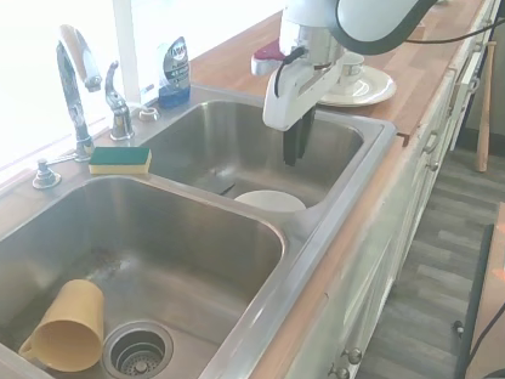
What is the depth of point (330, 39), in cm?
61.8
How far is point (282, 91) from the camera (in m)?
0.613
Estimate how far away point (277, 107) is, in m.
0.624
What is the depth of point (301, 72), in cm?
62.0
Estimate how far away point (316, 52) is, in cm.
62.5
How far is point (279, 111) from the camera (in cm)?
62.5
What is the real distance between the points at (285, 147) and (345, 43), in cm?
23.5
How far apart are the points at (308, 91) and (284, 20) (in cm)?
10.2
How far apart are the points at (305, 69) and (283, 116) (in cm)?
6.8
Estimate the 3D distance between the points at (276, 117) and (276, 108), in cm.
1.2
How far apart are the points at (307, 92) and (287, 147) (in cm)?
10.2
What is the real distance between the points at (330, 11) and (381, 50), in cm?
6.9
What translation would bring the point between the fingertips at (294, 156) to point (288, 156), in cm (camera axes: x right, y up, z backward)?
-1.3, -0.1, 2.2
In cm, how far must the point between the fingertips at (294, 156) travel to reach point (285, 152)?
3.0
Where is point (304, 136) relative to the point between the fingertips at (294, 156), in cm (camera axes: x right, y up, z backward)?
1.3, 3.0, 1.1
